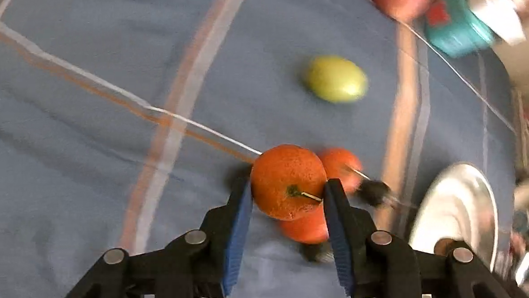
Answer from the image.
Input: Estimate the green fruit at (336, 78)'s real width, not how big it looks in the image. Measure in centimetres.
Output: 3.8
Input: Guess how far the green fruit at (336, 78) is from the lens. Measure in centimetres.
Output: 21.7
